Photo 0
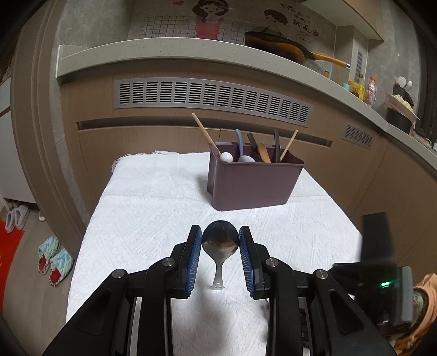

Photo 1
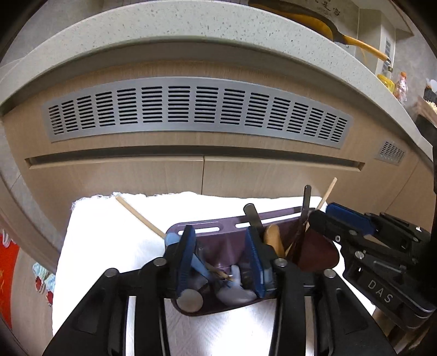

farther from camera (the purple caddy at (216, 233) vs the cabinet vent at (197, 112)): The cabinet vent
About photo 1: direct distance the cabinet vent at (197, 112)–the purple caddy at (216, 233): 0.16 m
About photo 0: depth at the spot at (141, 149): 0.44 m
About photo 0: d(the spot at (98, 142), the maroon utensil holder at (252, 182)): 0.45 m
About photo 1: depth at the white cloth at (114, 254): 0.21 m
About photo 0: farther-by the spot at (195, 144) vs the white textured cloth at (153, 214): 0.18 m
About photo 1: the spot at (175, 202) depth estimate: 0.30 m
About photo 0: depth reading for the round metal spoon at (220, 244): 0.11 m
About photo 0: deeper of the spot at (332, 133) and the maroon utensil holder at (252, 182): The spot at (332, 133)
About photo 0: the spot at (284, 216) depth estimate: 0.33 m
